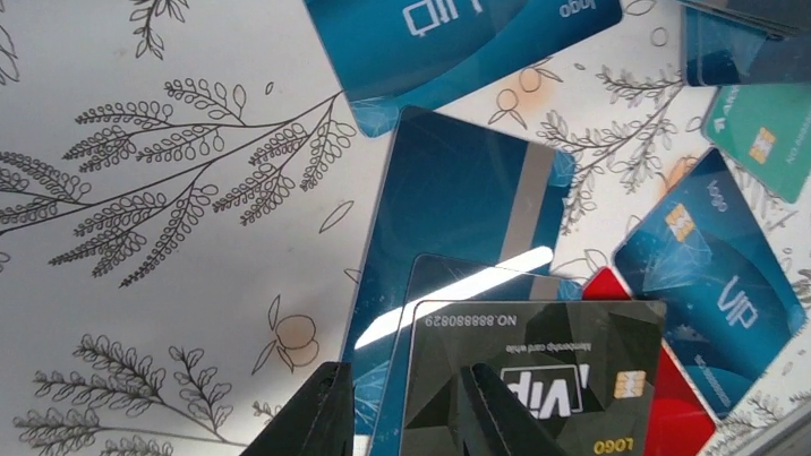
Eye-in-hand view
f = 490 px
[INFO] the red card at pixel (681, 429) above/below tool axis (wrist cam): Down: 68 mm.
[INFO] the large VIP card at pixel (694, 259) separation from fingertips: 118 mm.
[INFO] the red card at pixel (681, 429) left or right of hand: Right.
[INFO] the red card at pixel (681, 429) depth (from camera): 169 mm.
